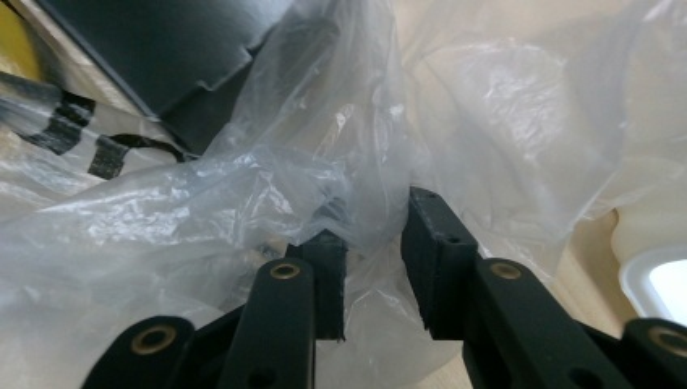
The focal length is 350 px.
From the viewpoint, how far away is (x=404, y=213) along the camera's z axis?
98 mm

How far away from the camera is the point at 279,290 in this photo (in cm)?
6.6

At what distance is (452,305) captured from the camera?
78mm

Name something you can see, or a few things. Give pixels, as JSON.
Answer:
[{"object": "box", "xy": [164, 49]}]

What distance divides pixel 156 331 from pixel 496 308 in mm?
58

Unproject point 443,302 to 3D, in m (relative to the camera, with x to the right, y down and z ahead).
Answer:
(0.022, 0.024, 0.078)

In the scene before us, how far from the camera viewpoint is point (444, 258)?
75 millimetres

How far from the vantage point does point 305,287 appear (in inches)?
2.64

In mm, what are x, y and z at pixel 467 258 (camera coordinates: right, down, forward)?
(27, 14, 76)

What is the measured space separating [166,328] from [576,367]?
6.3 centimetres

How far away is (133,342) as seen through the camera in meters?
0.056

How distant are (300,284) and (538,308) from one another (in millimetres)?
43

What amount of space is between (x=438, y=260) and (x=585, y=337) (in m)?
0.029

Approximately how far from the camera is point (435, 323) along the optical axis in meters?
0.079

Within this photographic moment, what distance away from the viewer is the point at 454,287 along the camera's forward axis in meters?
0.077
